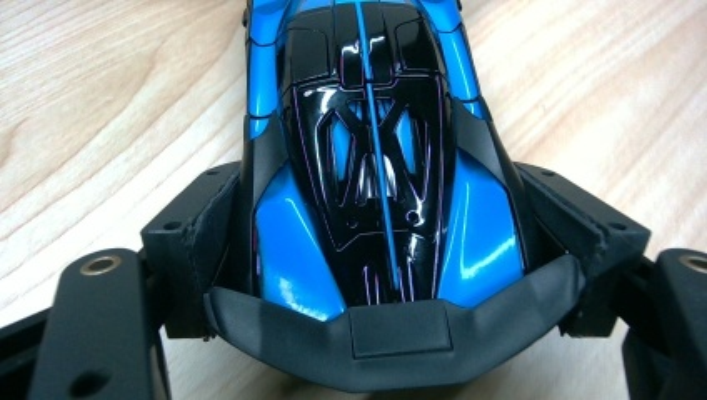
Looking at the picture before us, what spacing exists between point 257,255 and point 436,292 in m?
0.04

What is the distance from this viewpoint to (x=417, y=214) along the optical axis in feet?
0.25

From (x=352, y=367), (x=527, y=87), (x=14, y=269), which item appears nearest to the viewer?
(x=352, y=367)

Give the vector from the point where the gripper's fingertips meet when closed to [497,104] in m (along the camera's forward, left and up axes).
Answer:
(0.017, -0.045, 0.029)

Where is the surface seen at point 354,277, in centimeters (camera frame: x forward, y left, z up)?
(7.3, 0.0, -1.5)

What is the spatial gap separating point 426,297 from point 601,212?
4.0 centimetres

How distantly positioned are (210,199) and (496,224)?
6.1cm

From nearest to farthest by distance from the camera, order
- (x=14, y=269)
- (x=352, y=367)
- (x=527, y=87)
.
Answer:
(x=352, y=367)
(x=14, y=269)
(x=527, y=87)

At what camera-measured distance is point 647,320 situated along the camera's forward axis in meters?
0.07

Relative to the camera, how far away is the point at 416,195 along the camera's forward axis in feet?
0.26

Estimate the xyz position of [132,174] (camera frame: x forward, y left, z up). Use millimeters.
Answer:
(112, 69, 8)

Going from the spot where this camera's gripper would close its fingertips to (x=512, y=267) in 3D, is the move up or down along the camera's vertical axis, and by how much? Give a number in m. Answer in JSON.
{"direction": "down", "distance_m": 0.018}

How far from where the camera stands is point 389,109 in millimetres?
83

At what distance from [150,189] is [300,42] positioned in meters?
0.06

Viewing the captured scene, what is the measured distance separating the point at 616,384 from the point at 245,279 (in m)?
0.09

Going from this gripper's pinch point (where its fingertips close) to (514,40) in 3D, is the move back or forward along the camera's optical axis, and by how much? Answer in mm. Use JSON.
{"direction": "forward", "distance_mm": 29}

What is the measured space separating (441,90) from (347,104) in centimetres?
2.3

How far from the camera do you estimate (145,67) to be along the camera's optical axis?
0.13 meters

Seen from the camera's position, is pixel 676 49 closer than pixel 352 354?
No

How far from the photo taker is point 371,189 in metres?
0.08

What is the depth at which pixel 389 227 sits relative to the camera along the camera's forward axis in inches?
2.97

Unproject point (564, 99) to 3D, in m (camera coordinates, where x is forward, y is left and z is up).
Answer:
(0.126, -0.074, 0.036)

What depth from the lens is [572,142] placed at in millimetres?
119

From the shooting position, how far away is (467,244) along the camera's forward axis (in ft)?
0.25

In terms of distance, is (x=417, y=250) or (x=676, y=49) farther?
(x=676, y=49)

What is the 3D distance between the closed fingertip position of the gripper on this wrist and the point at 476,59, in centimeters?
6.7
